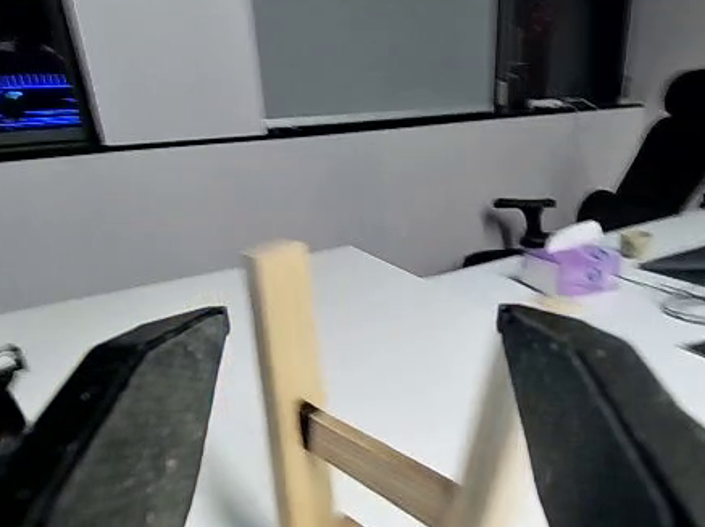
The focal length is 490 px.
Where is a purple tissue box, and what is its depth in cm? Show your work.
Pixel: (576, 271)
Endpoints: (570, 248), (570, 295)
Span in the image = 295 - 248 = 47 px
True span ≈ 7.0 cm
Distance = focal length × true span / span in the image = 490 × 7.0 / 47 = 73.0 cm
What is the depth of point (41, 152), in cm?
125.1
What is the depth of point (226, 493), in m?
0.396
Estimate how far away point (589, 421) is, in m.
0.066
